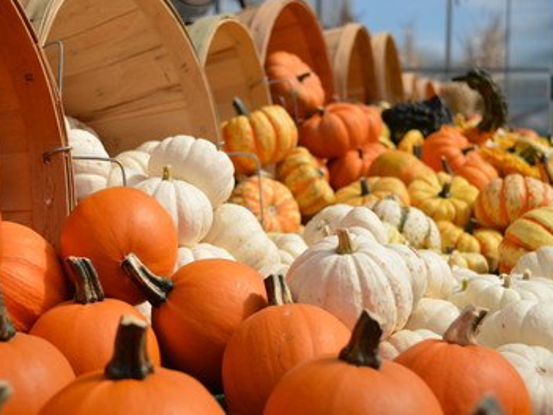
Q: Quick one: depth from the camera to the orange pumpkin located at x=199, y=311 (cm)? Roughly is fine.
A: It's about 66 centimeters away.
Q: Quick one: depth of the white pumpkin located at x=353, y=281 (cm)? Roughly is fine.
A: It's about 72 centimeters away.
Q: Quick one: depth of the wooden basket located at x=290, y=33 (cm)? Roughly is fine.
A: It's about 198 centimeters away.
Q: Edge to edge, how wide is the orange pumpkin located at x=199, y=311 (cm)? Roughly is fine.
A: Probably around 12 centimeters.
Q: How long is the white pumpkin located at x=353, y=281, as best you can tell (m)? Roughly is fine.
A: Looks like 0.13 meters.
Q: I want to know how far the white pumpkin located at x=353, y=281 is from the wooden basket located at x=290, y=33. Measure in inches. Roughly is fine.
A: 54 inches
